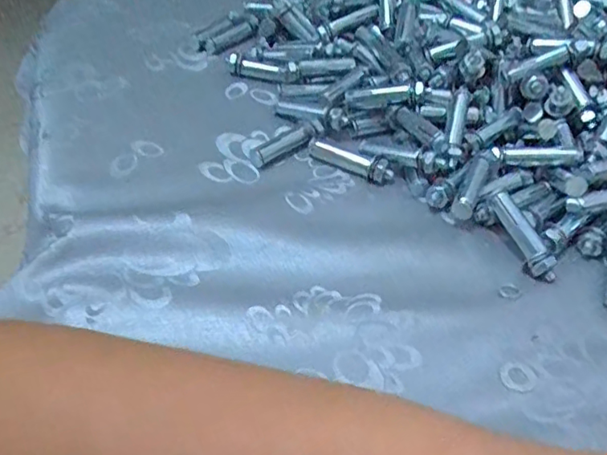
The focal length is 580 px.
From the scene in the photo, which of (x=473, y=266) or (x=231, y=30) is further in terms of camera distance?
(x=231, y=30)

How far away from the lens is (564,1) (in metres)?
0.461

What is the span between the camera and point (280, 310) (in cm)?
27.7

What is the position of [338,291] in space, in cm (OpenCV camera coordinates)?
(1.8, 3.2, 29.0)

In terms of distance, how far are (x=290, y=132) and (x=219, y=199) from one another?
6.6 cm

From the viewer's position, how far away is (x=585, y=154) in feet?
1.100

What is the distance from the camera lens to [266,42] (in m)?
0.446

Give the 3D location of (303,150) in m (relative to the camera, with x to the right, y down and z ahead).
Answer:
(0.000, -0.049, 0.365)

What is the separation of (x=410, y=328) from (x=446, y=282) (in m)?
0.039

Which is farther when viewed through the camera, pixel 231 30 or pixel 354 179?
pixel 231 30

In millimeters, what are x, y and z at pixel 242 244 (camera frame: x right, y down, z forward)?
(-32, 9, 305)

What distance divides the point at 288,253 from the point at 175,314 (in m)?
0.066

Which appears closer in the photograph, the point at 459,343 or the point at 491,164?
the point at 459,343

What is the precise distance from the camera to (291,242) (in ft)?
1.003

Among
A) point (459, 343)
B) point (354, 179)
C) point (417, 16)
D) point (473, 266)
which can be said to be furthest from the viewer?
point (417, 16)

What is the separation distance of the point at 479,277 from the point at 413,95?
12.9 centimetres

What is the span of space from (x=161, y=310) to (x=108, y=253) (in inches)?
1.72

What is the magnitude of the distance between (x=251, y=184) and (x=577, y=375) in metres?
0.198

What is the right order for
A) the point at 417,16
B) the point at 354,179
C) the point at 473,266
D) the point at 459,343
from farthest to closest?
the point at 417,16 > the point at 354,179 > the point at 473,266 > the point at 459,343

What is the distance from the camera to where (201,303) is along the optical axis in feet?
0.927

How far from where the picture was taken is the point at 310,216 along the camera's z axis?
12.56 inches

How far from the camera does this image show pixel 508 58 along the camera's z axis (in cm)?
38.2

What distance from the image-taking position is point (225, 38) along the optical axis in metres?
0.449
